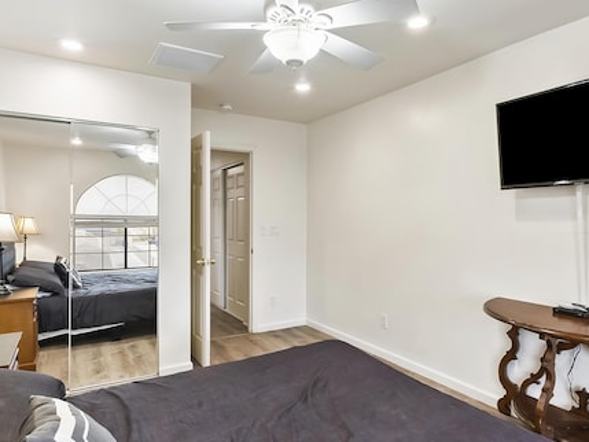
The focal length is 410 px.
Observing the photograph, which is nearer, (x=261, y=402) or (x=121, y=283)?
(x=261, y=402)

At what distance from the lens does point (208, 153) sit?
3.55 m

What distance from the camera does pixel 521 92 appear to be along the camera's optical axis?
8.82 ft

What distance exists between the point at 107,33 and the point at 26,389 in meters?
2.16

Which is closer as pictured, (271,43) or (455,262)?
(271,43)

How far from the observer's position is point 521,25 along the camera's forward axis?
2.45 metres

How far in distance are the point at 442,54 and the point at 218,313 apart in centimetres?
444

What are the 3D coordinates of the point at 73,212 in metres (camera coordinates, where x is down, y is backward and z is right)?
(-0.07, -3.24, -1.69)

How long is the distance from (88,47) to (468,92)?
9.05ft

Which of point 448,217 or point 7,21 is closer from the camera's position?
point 7,21

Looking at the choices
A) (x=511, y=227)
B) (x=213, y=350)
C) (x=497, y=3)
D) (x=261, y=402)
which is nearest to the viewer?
(x=261, y=402)

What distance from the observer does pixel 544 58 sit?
2.55 m

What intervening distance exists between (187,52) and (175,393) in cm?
225

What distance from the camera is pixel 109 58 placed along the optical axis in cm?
307

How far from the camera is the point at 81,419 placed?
3.58 feet

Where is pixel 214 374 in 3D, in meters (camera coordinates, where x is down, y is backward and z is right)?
(0.72, -1.96, -0.37)

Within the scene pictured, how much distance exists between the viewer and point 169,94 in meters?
3.51

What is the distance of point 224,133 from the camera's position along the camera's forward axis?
184 inches

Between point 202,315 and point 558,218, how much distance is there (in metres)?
2.90

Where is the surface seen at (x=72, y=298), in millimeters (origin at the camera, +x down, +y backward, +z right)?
(597, -3246, -1704)

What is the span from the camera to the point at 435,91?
3.31 meters

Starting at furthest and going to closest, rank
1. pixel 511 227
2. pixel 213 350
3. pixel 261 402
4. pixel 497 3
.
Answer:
pixel 213 350 → pixel 511 227 → pixel 497 3 → pixel 261 402

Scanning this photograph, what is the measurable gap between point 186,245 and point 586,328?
9.62ft
